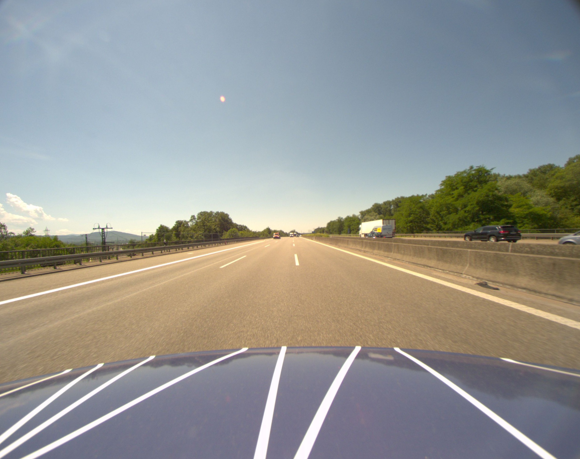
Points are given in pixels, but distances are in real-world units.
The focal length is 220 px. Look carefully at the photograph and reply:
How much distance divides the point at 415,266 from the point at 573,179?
259 feet

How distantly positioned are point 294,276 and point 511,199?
4803 centimetres

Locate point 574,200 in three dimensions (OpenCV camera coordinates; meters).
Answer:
(71.49, -7.15, 57.58)

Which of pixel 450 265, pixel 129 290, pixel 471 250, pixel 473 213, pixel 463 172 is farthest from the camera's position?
pixel 463 172

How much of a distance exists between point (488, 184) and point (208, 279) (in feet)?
167

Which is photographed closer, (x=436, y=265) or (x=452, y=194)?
(x=436, y=265)

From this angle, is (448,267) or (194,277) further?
(194,277)

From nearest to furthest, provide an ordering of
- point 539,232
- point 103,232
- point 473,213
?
point 539,232 < point 103,232 < point 473,213

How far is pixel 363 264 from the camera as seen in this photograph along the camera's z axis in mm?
11078

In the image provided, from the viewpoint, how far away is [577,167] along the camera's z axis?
54149mm

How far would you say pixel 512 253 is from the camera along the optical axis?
8.92m

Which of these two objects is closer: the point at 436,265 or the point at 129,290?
the point at 129,290

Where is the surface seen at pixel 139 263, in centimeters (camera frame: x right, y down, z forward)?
(-991, 226, 1404)

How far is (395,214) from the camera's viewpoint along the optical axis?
67.6 metres

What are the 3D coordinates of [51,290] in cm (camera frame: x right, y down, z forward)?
(-810, 206, 713)

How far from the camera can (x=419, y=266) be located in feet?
30.3

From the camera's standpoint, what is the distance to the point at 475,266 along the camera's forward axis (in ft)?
21.8

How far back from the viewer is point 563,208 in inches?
2171

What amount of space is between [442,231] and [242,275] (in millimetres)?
49245

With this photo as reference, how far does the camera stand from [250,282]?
25.2 feet

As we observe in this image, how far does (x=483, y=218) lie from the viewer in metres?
39.0

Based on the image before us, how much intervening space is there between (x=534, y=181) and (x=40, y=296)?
103791 mm

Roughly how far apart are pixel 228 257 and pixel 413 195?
57.9 meters
